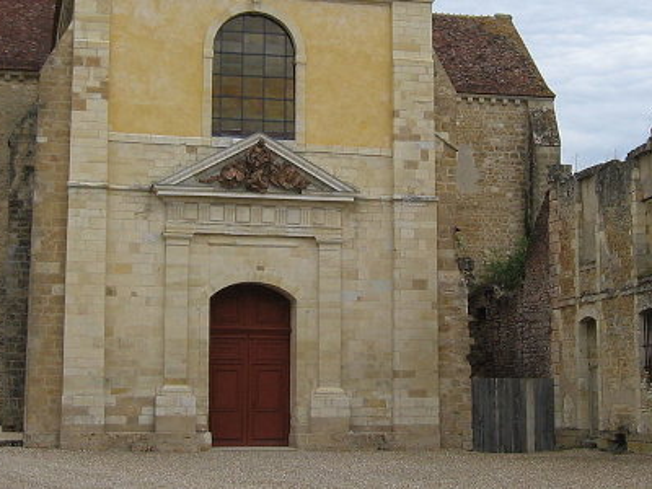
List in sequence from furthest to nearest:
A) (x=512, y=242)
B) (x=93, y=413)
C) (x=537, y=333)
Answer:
(x=512, y=242), (x=537, y=333), (x=93, y=413)

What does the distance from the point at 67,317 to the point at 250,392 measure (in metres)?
3.07

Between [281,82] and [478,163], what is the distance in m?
12.0

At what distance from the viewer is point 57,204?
63.7 feet

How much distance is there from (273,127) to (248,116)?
431 millimetres

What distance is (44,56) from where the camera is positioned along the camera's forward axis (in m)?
29.3

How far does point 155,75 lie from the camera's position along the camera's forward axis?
65.5 ft

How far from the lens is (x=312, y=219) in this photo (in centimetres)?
2016

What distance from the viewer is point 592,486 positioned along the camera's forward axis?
43.8ft

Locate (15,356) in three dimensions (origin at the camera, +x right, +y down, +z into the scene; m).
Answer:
(-5.60, 2.02, 23.50)

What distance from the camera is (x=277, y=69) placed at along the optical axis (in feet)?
67.7

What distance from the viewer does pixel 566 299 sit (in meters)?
22.2

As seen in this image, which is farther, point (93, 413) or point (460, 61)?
point (460, 61)

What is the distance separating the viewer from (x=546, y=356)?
23991 millimetres

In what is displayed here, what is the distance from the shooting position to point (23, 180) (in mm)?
21985

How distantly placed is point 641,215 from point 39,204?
9.14 m

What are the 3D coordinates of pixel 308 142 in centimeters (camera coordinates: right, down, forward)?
(-27, -161, 2042)

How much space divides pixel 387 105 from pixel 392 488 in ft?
29.1

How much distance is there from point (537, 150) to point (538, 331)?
26.8ft

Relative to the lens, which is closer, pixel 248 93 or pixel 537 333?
pixel 248 93

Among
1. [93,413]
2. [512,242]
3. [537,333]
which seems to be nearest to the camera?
[93,413]

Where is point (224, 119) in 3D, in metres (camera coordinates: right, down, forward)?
(-1.59, -1.95, 20.29)
